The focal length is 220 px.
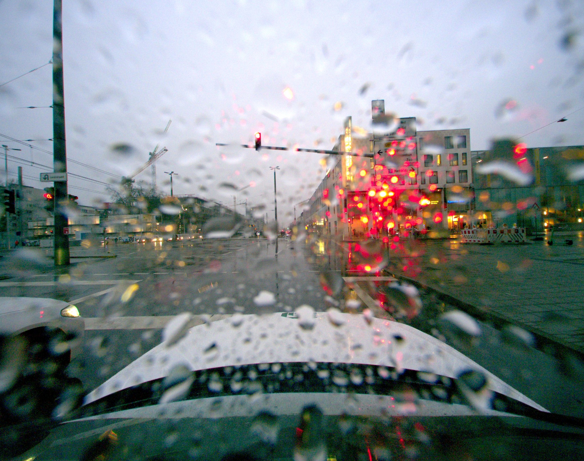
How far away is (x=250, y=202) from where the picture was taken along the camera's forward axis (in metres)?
39.1

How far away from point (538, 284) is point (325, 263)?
170 ft

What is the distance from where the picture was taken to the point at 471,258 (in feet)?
29.7

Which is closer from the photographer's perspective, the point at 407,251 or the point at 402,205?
the point at 407,251

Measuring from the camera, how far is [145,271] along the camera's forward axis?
27.0 feet

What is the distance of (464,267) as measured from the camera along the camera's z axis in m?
7.42

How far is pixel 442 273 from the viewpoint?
6.84 metres

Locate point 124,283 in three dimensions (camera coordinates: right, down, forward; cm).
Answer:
(-509, 160, 647)

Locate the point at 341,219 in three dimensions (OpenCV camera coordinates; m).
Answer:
(10.61, -2.20, 50.87)

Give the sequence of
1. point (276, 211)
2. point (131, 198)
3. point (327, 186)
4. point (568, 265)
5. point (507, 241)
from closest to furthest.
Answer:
1. point (568, 265)
2. point (507, 241)
3. point (276, 211)
4. point (327, 186)
5. point (131, 198)

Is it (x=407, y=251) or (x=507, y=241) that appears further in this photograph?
(x=507, y=241)

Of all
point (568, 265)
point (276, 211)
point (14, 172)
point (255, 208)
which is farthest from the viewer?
point (276, 211)

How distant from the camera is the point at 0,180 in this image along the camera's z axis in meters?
9.12

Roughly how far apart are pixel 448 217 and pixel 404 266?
45.0 metres

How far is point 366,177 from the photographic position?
10828 mm

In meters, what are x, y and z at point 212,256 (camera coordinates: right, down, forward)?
(-4.92, 1.57, 12.88)

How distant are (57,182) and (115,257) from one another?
182 inches

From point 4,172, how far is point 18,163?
58 centimetres

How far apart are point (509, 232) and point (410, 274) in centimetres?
1336

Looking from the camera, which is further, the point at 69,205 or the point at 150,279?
the point at 69,205

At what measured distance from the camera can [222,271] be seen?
26.1 ft

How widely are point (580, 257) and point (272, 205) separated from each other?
35.5m

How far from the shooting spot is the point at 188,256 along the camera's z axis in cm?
1278
